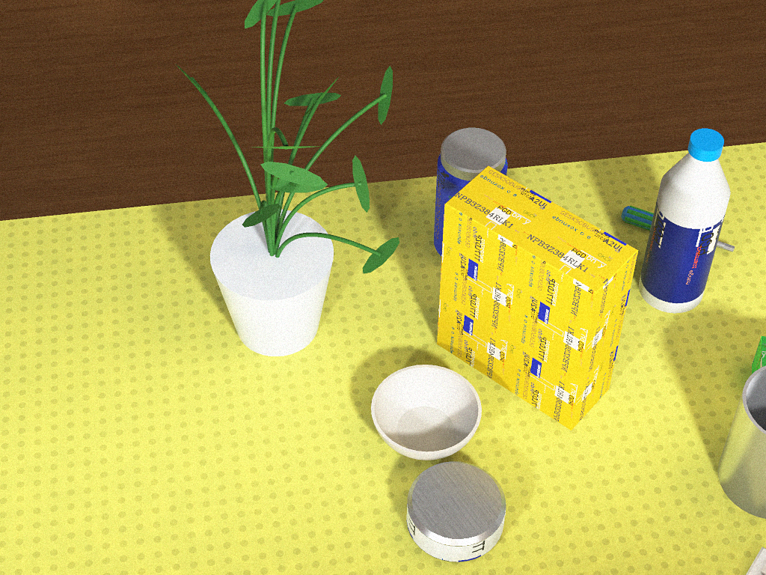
viewer distance to the box at (532, 295): 121 cm
greater camera distance (pixel (234, 37), pixel (274, 221)): pixel (234, 37)
pixel (665, 283) distance from viewpoint: 136 cm
lens-to-bowl at (426, 412) distance: 131 cm
